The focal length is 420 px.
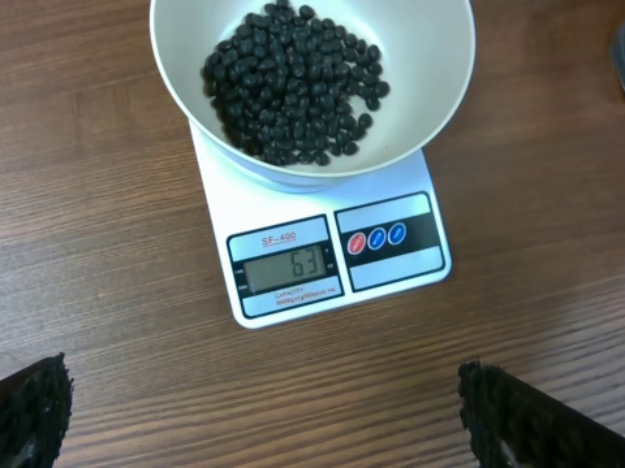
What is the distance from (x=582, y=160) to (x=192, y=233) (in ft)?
1.000

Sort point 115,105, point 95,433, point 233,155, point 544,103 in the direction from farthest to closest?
1. point 544,103
2. point 115,105
3. point 95,433
4. point 233,155

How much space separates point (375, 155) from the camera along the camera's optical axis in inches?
10.26

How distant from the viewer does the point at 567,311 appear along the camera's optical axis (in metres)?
0.321

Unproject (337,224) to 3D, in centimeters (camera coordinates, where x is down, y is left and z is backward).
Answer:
(-0.6, -1.6, -28.3)

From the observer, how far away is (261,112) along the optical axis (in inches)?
10.19

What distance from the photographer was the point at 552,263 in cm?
32.7

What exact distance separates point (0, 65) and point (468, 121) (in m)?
0.352

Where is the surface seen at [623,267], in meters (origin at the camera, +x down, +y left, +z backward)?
(0.025, -0.232, -0.335)

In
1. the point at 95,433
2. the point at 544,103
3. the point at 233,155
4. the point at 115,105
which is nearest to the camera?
the point at 233,155

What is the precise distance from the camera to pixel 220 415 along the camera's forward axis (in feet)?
0.889

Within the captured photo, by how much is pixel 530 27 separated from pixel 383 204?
212mm

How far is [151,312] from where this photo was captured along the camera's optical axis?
0.275 m

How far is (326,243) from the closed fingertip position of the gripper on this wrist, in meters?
0.189

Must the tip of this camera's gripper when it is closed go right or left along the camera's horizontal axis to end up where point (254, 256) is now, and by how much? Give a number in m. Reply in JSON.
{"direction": "left", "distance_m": 0.029}

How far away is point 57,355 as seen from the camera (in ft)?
0.856

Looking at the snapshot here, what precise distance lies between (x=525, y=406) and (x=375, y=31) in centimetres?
26.6

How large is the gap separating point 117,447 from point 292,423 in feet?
0.370

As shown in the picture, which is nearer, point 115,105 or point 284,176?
point 284,176

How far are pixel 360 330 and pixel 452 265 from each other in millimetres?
83

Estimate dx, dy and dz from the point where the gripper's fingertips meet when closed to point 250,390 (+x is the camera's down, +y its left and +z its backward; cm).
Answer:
(7.0, 3.2, -18.2)

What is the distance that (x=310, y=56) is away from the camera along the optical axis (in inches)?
10.63

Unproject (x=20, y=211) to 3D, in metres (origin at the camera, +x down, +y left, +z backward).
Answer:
(-0.016, 0.201, -0.273)

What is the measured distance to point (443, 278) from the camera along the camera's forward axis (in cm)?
31.1

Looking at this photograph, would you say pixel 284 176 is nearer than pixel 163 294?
Yes

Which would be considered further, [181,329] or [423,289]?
[423,289]

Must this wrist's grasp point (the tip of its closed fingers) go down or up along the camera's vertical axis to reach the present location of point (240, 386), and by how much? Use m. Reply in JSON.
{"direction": "down", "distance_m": 0.067}
